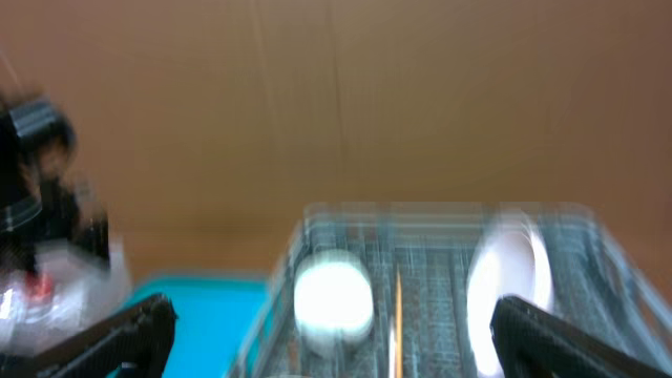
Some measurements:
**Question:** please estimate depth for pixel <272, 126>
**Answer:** The camera is 72.0 cm from pixel <272, 126>.

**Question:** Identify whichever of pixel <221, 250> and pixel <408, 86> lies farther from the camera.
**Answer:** Probably pixel <221, 250>.

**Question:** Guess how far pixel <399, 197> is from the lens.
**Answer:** Close to 72.6 cm.

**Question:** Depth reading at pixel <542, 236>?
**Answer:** Approximately 58.3 cm.

